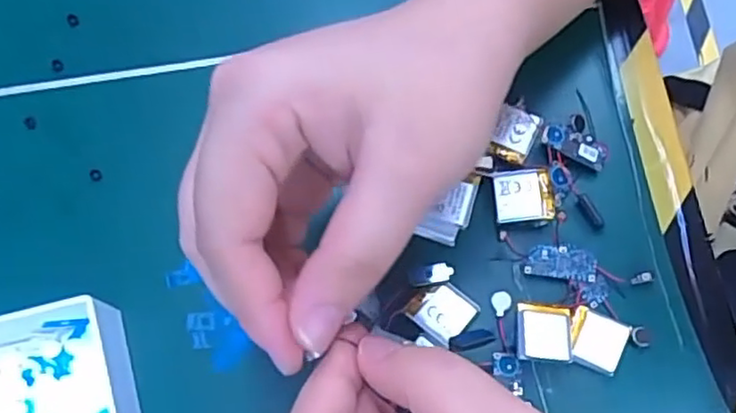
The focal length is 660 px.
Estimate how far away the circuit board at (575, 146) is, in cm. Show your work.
Edge pixels: (544, 135), (606, 160)
Real size ≈ 2.8 cm
Size in pixels = sqrt((606 - 544)^2 + (160 - 135)^2) = 67 px
Distance from the camera = focal length * real size / size in pixels = 660 * 2.8 / 67 = 27.6 cm
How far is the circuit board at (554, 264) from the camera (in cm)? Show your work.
Edge pixels: (521, 261), (597, 276)
Real size ≈ 3.1 cm
Size in pixels = sqrt((597 - 521)^2 + (276 - 261)^2) = 77 px
Distance from the camera = focal length * real size / size in pixels = 660 * 3.1 / 77 = 26.6 cm
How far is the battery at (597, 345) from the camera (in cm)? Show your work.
Edge pixels: (570, 323), (628, 345)
Real size ≈ 2.4 cm
Size in pixels = sqrt((628 - 570)^2 + (345 - 323)^2) = 62 px
Distance from the camera = focal length * real size / size in pixels = 660 * 2.4 / 62 = 25.5 cm
